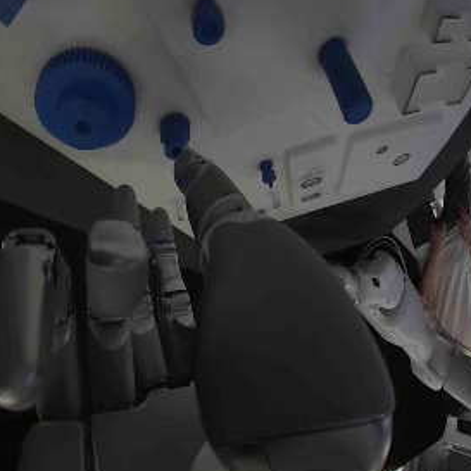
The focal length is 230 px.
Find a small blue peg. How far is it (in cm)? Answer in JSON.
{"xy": [173, 130], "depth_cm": 14.6}
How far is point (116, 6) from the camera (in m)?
0.079
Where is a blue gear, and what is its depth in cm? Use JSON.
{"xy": [83, 97], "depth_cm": 10.0}
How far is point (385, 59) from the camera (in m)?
0.114
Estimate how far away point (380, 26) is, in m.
0.093
